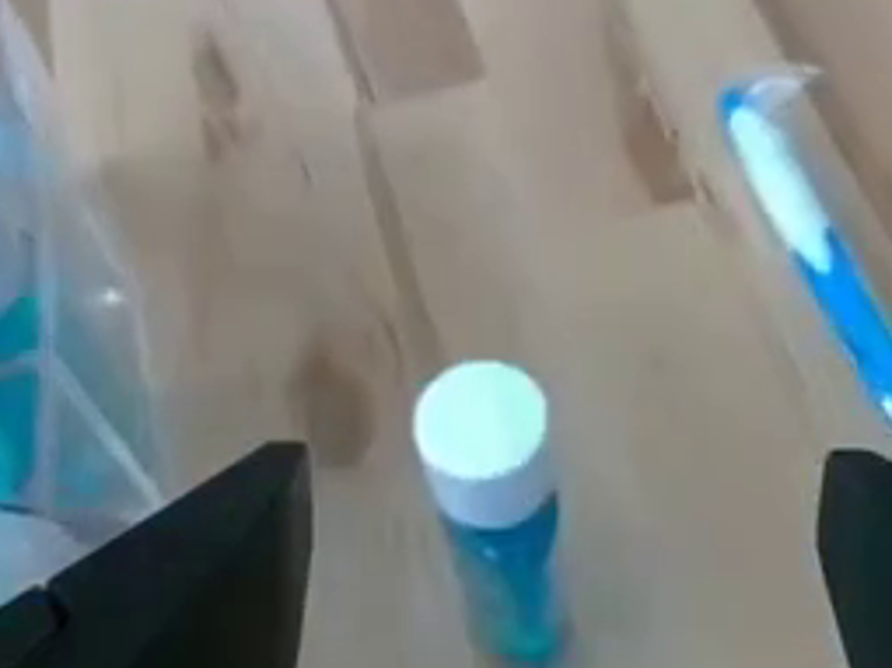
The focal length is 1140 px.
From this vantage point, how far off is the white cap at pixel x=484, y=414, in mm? 191 mm.
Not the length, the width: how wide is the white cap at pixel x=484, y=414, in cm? 2.2 cm.
